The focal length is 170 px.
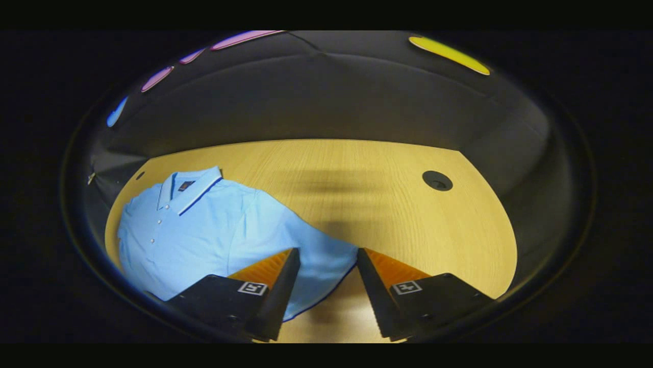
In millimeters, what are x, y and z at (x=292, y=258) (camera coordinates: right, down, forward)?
(-30, 69, 126)

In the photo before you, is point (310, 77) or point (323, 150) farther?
point (323, 150)

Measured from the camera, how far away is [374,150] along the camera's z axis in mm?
352

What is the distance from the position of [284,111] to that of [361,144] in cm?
19.5

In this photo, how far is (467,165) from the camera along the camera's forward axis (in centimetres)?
31.2

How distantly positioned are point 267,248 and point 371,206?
0.16 m

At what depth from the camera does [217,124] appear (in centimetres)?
32.0

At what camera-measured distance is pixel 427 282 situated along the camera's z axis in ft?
0.22

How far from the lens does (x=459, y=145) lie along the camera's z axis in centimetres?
34.8

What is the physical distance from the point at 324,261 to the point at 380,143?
0.33m

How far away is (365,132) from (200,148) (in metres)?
0.50

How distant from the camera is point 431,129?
1.067 ft

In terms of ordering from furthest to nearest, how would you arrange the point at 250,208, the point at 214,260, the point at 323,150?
the point at 323,150, the point at 250,208, the point at 214,260

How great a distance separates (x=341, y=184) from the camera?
26.8 centimetres

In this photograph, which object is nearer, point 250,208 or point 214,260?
point 214,260

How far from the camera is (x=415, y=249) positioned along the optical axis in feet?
0.58

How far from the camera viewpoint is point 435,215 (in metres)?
0.21

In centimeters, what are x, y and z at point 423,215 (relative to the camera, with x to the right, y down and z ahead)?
(14.6, 4.7, 21.5)

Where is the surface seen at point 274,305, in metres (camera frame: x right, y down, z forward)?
(-0.029, 0.073, 0.064)

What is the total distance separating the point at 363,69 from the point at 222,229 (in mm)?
379

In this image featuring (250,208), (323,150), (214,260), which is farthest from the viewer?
(323,150)

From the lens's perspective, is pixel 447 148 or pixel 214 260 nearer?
pixel 214 260

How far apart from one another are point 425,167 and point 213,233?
414 mm
